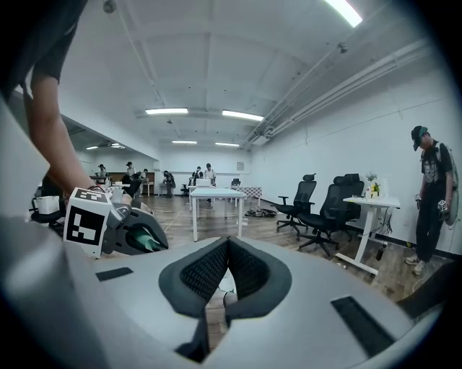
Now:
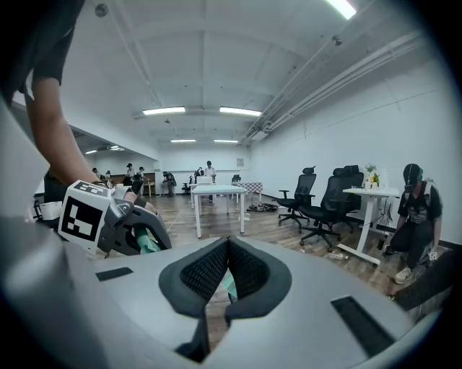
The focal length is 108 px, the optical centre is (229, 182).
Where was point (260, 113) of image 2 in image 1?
[263, 118]
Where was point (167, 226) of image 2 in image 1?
[164, 228]
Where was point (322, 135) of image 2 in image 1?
[323, 142]
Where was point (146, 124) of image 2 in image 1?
[148, 123]
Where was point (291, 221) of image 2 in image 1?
[290, 228]
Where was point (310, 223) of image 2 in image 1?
[309, 231]
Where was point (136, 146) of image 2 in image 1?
[136, 145]
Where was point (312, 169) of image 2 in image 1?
[312, 176]
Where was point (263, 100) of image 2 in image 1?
[266, 105]
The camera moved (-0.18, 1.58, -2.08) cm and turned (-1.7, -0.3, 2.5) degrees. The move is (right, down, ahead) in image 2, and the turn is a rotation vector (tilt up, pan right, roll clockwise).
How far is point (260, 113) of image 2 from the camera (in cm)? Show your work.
Same point in image 1: (263, 118)
Lens distortion: too large to triangulate
Depth by eye ≈ 286.9 cm
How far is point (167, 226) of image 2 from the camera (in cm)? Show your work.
Same point in image 1: (164, 228)
Lens distortion: too large to triangulate
Depth by eye ≈ 191.8 cm
